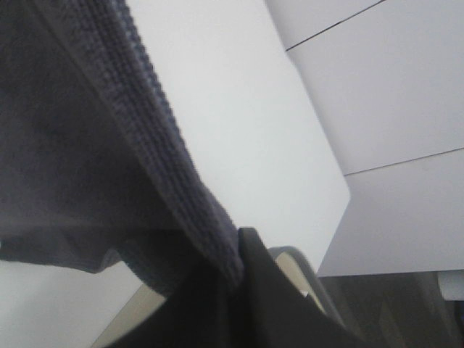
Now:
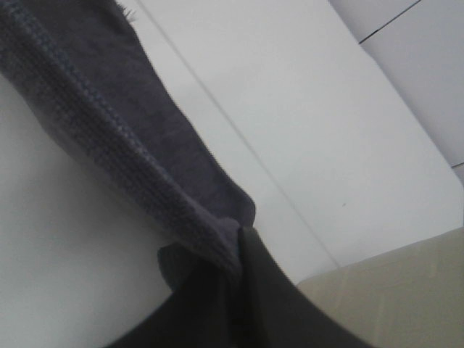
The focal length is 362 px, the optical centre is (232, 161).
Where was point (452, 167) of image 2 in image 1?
[344, 175]
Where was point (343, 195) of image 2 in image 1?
[222, 198]
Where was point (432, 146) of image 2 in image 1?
[329, 154]
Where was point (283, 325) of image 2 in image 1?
on the gripper
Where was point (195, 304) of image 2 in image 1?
on the gripper
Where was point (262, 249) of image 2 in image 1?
on the gripper
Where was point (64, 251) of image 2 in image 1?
out of view
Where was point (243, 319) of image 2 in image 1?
on the gripper
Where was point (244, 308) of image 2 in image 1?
on the gripper
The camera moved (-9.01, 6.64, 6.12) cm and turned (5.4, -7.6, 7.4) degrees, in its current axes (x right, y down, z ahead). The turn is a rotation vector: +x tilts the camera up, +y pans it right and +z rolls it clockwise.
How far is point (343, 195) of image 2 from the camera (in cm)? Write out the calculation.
Match in image 1: (222, 198)
Lens distortion: small
With the camera's turn undone = (222, 198) rotated by (-5.4, 7.6, -7.4) degrees = (277, 231)
Parallax in x = 277 - 343 = -66 px
Pixels from centre = 277 - 232 = 45 px
Depth = (focal length · move right - pixels from centre · move ahead) / parallax = (362 · (-9.01) - 45 · 6.12) / (-66) = (-3261.62 - 275.4) / (-66) = -3537.02 / (-66) = 53.6 cm
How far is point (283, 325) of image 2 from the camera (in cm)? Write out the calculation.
Match in image 1: it moves with the camera, so can't triangulate
Estimated depth ≈ 6.7 cm
